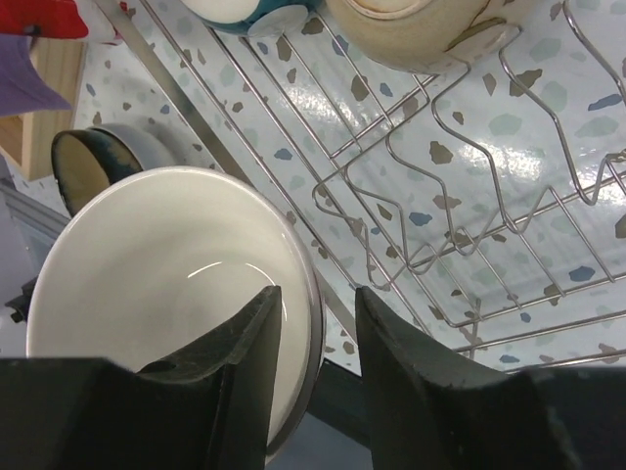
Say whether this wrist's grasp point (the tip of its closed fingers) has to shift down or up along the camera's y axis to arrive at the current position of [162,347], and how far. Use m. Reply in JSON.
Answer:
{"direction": "down", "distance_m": 0.034}

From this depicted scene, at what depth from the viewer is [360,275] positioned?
1.228ft

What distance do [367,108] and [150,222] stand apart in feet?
0.630

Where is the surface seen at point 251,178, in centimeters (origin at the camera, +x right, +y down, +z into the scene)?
(-6.9, -6.2, 38.6)

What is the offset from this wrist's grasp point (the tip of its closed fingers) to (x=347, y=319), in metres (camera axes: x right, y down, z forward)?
(0.030, 0.066, 0.262)

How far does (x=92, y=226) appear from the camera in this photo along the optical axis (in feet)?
0.514

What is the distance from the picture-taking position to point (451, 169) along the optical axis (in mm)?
284

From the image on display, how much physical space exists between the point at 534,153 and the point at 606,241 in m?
0.077

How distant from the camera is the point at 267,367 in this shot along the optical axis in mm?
102

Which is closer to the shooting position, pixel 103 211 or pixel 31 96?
pixel 103 211

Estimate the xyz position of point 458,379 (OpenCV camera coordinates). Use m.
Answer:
(0.015, 0.015, 0.042)

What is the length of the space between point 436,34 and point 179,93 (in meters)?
0.284

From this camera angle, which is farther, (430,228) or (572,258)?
(430,228)

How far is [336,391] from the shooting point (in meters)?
0.471

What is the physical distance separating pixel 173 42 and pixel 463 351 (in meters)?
0.392

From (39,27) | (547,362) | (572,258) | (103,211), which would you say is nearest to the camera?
(547,362)

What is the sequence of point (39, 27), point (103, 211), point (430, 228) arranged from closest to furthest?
point (103, 211)
point (39, 27)
point (430, 228)

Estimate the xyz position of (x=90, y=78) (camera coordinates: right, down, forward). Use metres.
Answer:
(-0.263, -0.185, 0.434)

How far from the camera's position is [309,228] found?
0.378m

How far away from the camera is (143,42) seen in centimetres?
37.1

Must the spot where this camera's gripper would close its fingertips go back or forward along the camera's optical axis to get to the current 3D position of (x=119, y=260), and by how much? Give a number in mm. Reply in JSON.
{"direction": "forward", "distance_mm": 22}

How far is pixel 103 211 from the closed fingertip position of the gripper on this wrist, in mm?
92

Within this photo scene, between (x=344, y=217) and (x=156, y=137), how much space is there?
0.237m

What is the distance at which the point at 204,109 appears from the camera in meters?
0.372

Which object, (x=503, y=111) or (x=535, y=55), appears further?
(x=503, y=111)

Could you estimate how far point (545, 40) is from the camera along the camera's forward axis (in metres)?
0.222

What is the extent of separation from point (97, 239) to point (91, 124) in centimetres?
39.4
